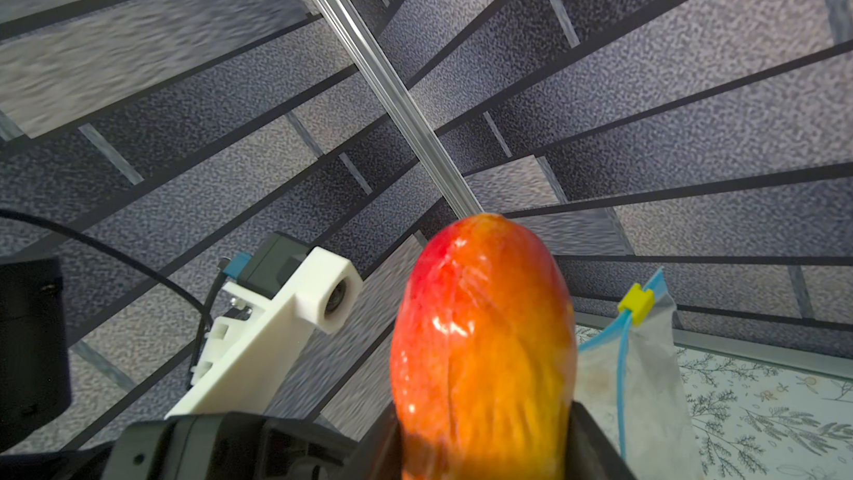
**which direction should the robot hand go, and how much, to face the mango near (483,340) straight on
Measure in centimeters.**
right by 0.0 cm, then up by 3.3 cm

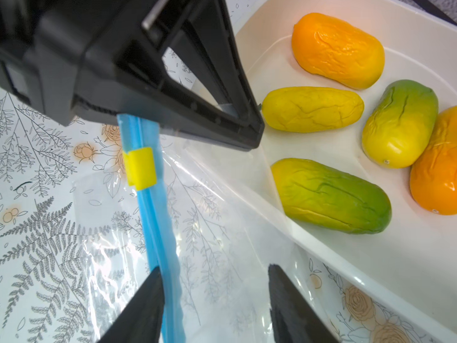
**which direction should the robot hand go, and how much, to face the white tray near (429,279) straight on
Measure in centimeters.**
right by 20.8 cm, then down by 10.1 cm

